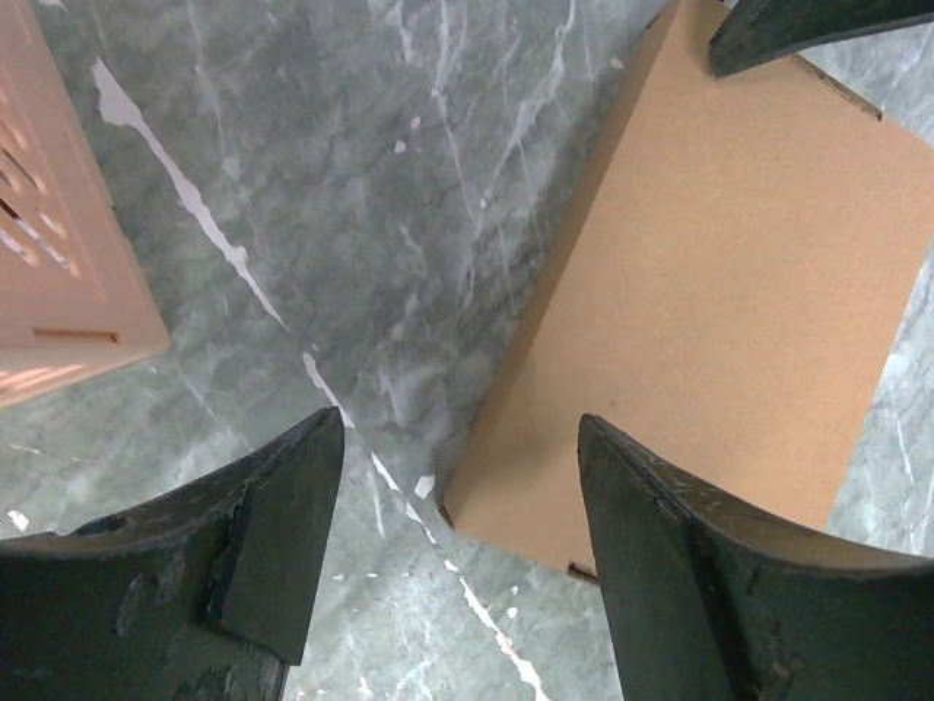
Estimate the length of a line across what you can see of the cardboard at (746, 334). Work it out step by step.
True span ≈ 13.1 cm
Edge pixels: (553, 251), (873, 390)
Span in the image = sqrt((873 - 553)^2 + (390 - 251)^2) = 349 px
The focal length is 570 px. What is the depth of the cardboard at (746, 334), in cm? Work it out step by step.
Depth = focal length * true span / span in the image = 570 * 13.1 / 349 = 21.4 cm
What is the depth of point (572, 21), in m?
0.217
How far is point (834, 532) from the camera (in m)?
0.249
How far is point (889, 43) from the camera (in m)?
0.252
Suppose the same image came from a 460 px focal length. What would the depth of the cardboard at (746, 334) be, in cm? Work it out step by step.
Depth = focal length * true span / span in the image = 460 * 13.1 / 349 = 17.3 cm
